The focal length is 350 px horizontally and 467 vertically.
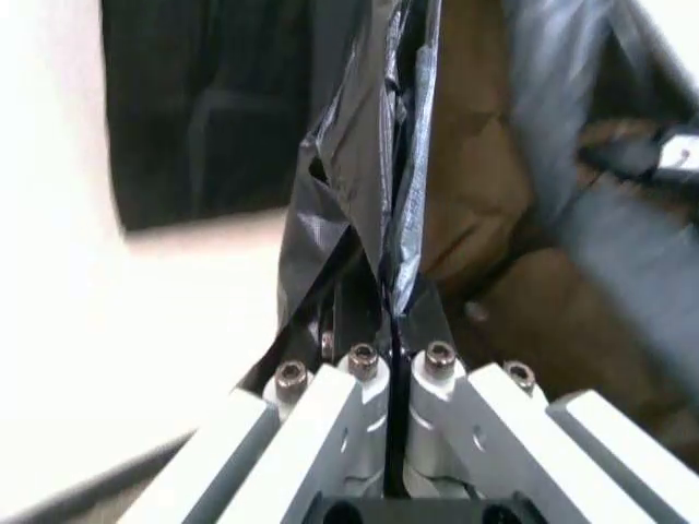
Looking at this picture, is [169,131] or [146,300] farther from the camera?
[146,300]

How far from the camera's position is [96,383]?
48.9cm

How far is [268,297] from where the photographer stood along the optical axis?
1.891 ft

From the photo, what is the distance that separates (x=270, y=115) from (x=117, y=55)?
0.485 feet

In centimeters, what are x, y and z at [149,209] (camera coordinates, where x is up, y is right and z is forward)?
(4.6, -22.5, 39.4)

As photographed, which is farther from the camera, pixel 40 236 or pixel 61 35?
pixel 40 236

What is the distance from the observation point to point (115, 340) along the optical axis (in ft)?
1.554

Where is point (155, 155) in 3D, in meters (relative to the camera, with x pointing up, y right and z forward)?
(0.084, -0.200, 0.362)

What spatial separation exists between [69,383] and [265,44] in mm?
423

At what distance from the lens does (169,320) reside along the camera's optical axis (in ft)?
1.652

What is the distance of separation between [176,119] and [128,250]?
0.153 m

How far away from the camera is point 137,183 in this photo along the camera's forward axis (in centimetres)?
37.1

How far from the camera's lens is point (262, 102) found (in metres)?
0.390

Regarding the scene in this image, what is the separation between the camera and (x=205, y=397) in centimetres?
61.4

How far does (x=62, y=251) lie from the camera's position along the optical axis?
15.32 inches

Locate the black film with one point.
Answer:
(377, 197)

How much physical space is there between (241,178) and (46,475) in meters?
0.456
